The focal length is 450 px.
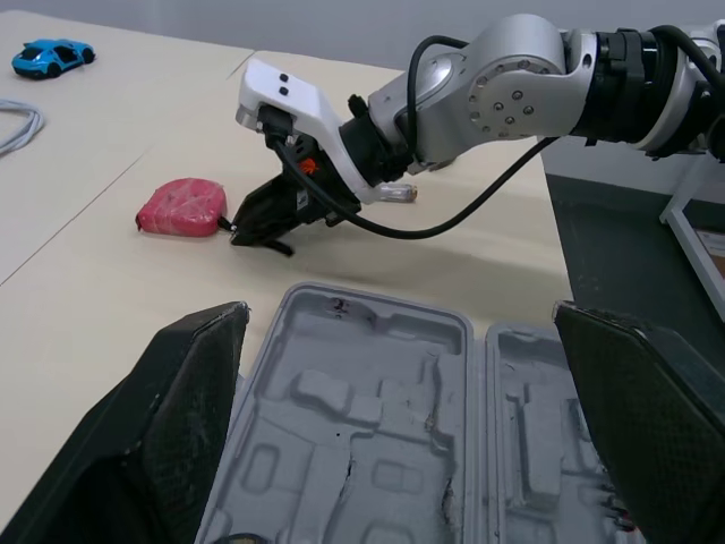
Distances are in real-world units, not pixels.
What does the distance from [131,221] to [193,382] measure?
345 mm

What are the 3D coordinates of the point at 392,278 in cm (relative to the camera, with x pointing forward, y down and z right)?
(33.0, 0.2, 2.1)

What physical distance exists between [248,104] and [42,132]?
0.35m

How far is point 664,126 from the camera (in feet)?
0.78

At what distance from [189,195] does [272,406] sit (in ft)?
0.67

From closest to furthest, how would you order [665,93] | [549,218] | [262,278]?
[665,93] < [262,278] < [549,218]

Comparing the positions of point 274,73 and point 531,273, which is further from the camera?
point 531,273

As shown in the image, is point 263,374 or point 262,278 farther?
point 262,278

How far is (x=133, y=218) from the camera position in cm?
36.9

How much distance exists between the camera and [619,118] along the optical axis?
24.1cm

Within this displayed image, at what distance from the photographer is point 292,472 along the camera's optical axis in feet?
0.70

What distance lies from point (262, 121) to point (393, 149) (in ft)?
0.27

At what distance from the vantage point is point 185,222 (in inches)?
13.40

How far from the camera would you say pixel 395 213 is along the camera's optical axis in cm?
38.9

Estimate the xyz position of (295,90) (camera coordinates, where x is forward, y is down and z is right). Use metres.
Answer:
(0.264, -0.111, -0.042)

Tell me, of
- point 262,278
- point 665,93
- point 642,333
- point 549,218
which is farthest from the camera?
point 549,218

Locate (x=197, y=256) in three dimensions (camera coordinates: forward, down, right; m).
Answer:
(0.338, -0.015, -0.128)

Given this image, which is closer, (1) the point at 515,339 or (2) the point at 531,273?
(1) the point at 515,339

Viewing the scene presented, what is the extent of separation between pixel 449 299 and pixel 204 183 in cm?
22.5

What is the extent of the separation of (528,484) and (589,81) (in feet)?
0.69

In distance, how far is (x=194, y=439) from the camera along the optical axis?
70 millimetres

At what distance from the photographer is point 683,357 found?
0.221 feet

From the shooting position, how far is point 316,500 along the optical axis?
0.673ft
